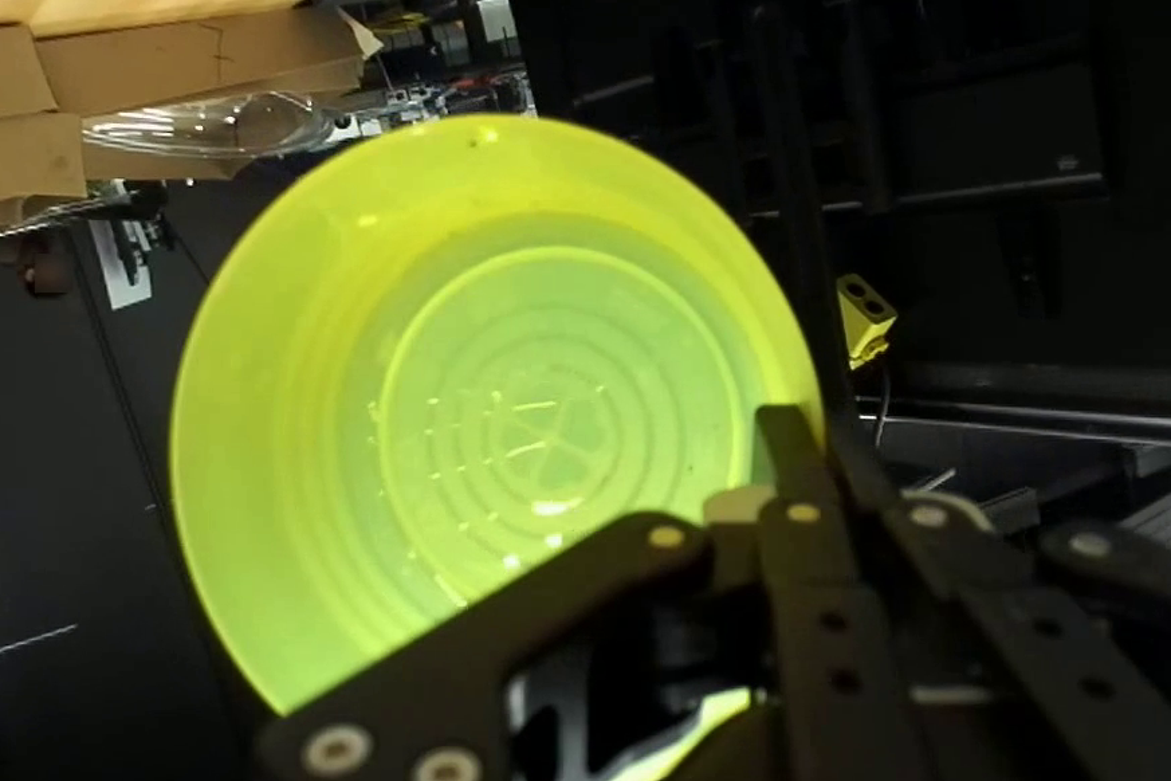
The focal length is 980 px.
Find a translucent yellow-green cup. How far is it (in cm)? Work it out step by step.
Location: (545, 424)
Edge pixels: (173, 497), (743, 234)
Apparent size = √((743 − 173)² + (497 − 234)²) = 628 px
Physical size ≈ 11.8 cm
Depth = focal length × physical size / apparent size = 980 × 11.8 / 628 = 18.4 cm
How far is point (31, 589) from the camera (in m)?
5.181
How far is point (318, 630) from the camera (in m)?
0.196
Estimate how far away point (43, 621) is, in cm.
521.9
